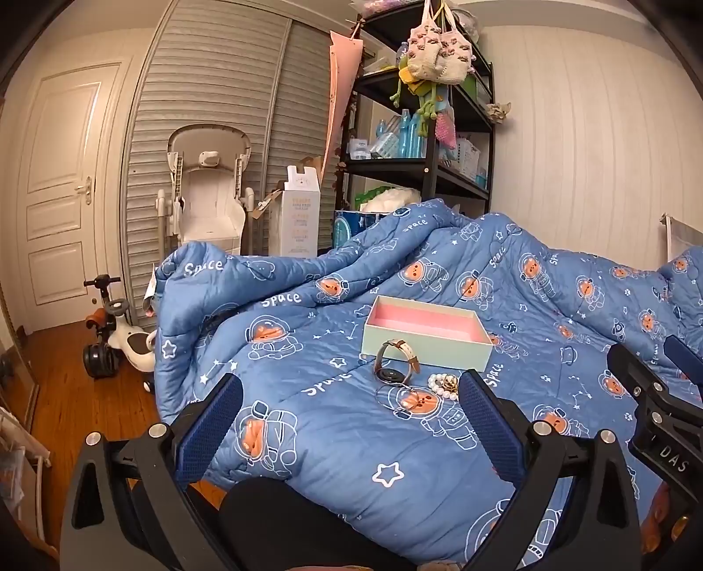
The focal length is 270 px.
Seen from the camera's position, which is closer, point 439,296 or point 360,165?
point 439,296

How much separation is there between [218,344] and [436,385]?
1.016 ft

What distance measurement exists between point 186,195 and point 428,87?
1.231 meters

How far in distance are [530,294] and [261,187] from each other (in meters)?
1.550

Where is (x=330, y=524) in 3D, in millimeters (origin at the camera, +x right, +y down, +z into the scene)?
(-18, 199, 171)

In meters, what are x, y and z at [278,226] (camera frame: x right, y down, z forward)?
(-0.217, -0.207, 0.772)

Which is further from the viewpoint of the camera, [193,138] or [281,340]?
[193,138]

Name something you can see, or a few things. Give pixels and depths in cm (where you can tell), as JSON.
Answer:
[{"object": "ride-on toy", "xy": [118, 338]}, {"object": "white high chair", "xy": [206, 193], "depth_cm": 124.1}, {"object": "wristwatch", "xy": [393, 362], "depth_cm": 39.1}, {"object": "thin ring-shaped bangle", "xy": [397, 397]}, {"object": "tall carton", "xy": [298, 219], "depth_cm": 76.2}, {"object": "pearl bracelet", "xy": [439, 387]}]

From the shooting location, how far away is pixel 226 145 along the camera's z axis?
3.898ft

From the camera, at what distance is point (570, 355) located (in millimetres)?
395

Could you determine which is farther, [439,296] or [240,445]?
[439,296]

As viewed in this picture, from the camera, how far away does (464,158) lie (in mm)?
1120

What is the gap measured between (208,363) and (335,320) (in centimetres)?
24.1

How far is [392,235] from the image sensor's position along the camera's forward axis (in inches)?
27.86

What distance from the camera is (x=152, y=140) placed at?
3.085 ft

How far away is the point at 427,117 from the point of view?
0.747 m

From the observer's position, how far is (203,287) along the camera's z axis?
1.258 ft

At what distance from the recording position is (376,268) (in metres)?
0.601
